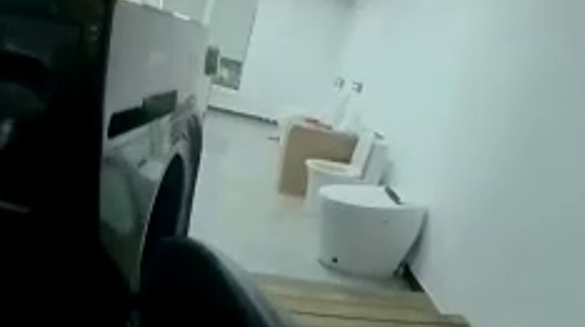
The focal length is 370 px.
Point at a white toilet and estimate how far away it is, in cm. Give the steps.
Pixel: (361, 223)
Edges: (322, 226), (418, 238)
Span in pixels = √((418 − 322)² + (238 − 226)²) = 97 px
True span ≈ 58.3 cm
Depth = focal length × true span / span in pixels = 370 × 58.3 / 97 = 222.4 cm
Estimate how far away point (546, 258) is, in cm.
133.9
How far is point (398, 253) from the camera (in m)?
2.229
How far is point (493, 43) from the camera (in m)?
1.928
